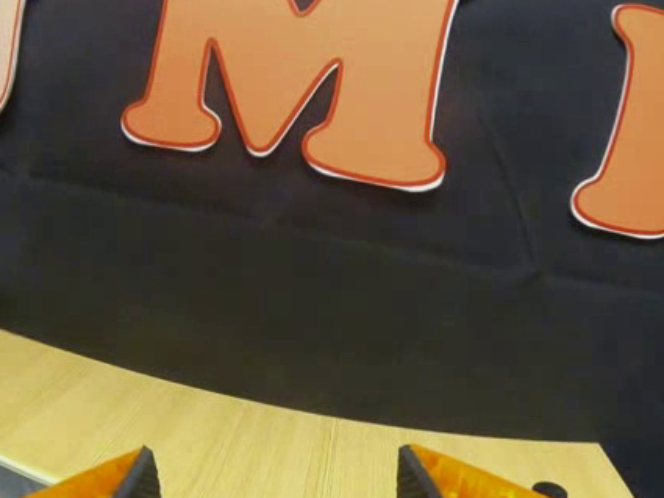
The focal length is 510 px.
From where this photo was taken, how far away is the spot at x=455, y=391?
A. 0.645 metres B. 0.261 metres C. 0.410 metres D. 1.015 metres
A
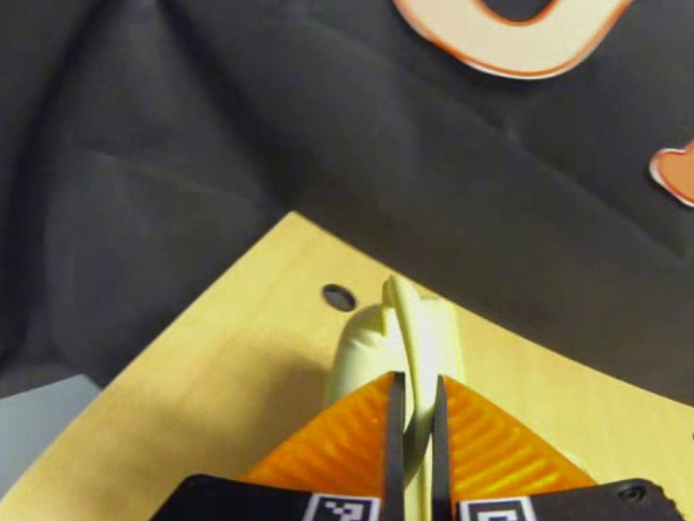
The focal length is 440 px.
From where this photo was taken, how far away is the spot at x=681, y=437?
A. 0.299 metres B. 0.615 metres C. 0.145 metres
B
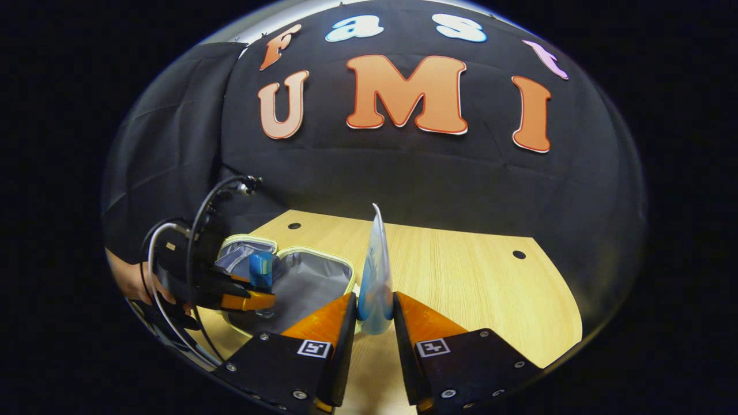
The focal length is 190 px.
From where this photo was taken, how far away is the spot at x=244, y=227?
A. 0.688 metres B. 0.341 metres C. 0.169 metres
A
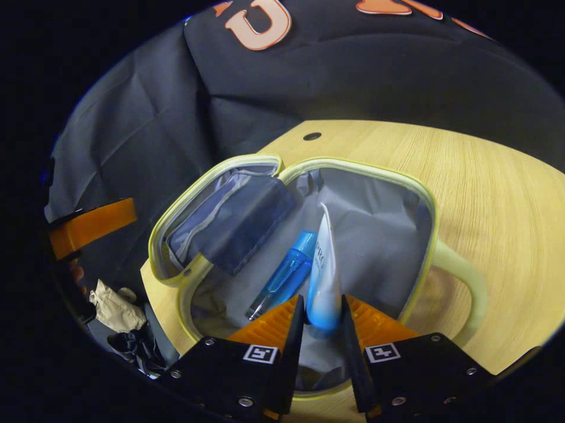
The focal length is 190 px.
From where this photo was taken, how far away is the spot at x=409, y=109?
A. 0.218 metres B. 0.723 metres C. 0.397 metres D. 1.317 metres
C
